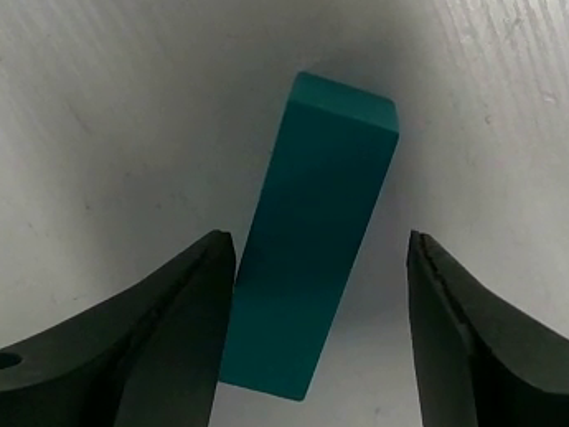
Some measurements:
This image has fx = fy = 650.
**What's the real length of the teal bar, longest dimension? Answer in millimeters. Roughly is fine.**
77

**What's the distance to the teal bar from the camera position? Answer in millimeters. Roughly is fine.**
136

**how wide the teal bar is? Answer in millimeters. Roughly is fine.**
24

